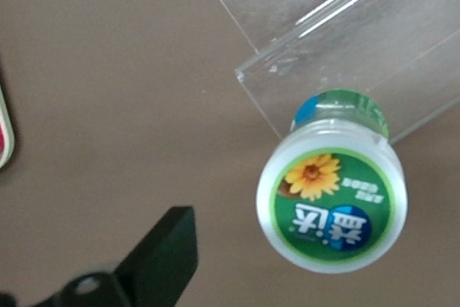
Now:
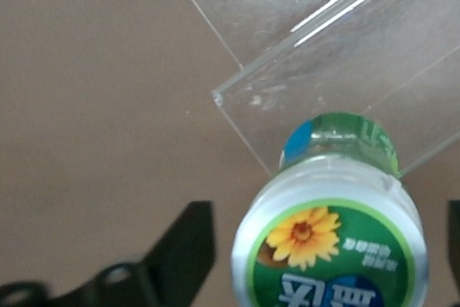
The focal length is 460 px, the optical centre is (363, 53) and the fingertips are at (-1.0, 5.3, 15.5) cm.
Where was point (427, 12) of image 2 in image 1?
[415, 7]
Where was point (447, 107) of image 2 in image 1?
[431, 87]
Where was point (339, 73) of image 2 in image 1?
[341, 57]
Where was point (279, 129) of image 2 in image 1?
[290, 103]
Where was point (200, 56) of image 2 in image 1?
[217, 41]
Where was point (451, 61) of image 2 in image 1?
[434, 49]
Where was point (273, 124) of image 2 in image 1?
[285, 98]
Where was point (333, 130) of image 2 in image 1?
[335, 101]
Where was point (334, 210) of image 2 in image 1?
[336, 156]
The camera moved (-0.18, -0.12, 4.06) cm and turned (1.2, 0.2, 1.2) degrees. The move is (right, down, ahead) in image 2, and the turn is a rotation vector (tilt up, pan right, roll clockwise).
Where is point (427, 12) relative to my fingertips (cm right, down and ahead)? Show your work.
Match in image 1: (415, 7)
Lens distortion: small, but the shift is too small to rely on once the turn is undone
Estimated depth ≈ 20.5 cm
Right of the camera = (x − centre x) × depth / focal length = (427 − 363) × 20.5 / 460 = 2.9 cm
Down from the camera = (y − centre y) × depth / focal length = (12 − 53) × 20.5 / 460 = -1.8 cm
Offset = (right, down, depth) − fingertips = (2.9, -1.8, 20.5) − (-1.0, 5.3, 15.5) = (3.9, -7.1, 5.0) cm
Between the fingers? no
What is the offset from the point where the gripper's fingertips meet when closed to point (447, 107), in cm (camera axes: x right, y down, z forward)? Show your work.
Match in image 1: (431, 87)
Lens distortion: small
With the camera's turn undone = (431, 87) rotated by (-1.2, -0.2, -1.2) degrees = (430, 95)
Parallax in x = 430 − 447 = -17 px
Pixels from centre = 430 − 363 = 67 px
Depth = (focal length × move right − pixels from centre × move ahead) / parallax = (460 × (-0.18) − 67 × 4.06) / (-17) = (-82.8 − 272.02) / (-17) = -354.82 / (-17) = 20.9 cm
Right of the camera = (x − centre x) × depth / focal length = (447 − 363) × 20.9 / 460 = 3.8 cm
Down from the camera = (y − centre y) × depth / focal length = (107 − 53) × 20.9 / 460 = 2.5 cm
Offset = (right, down, depth) − fingertips = (3.8, 2.5, 20.9) − (-1.0, 5.3, 15.5) = (4.8, -2.8, 5.4) cm
Between the fingers? no
